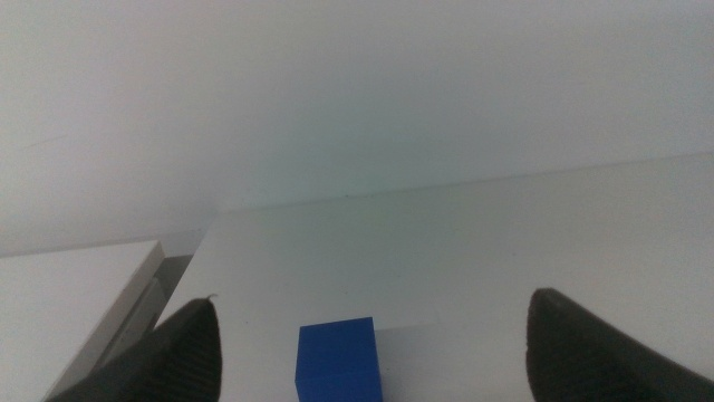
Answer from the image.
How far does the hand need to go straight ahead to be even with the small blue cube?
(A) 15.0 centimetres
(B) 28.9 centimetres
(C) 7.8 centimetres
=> A
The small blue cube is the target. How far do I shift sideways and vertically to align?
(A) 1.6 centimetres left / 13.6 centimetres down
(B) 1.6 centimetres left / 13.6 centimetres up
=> A
